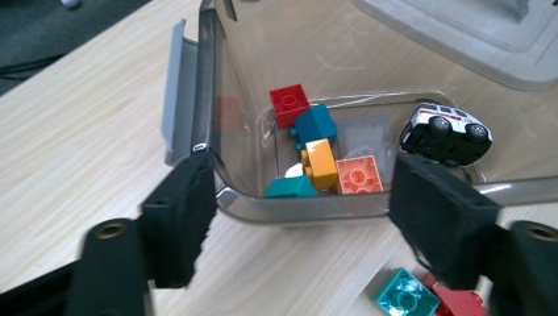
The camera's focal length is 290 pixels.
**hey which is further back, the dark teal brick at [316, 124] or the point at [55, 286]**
The dark teal brick at [316, 124]

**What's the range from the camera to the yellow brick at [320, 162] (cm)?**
22.6 cm

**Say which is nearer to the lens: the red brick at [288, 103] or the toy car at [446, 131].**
The toy car

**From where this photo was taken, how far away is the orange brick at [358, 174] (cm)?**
23.4 cm

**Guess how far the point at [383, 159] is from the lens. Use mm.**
260 mm

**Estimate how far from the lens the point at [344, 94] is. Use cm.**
29.4 cm

